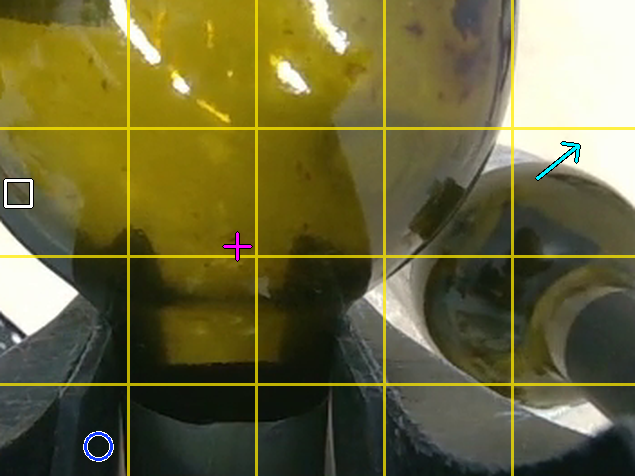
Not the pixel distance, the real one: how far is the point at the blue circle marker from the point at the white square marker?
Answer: about 1.5 inches
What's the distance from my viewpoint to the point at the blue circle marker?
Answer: about 4.2 inches
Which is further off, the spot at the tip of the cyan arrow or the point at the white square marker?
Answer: the spot at the tip of the cyan arrow
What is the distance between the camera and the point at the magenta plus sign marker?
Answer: about 3.7 inches
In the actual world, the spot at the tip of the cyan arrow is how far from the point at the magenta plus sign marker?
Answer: about 14.6 inches
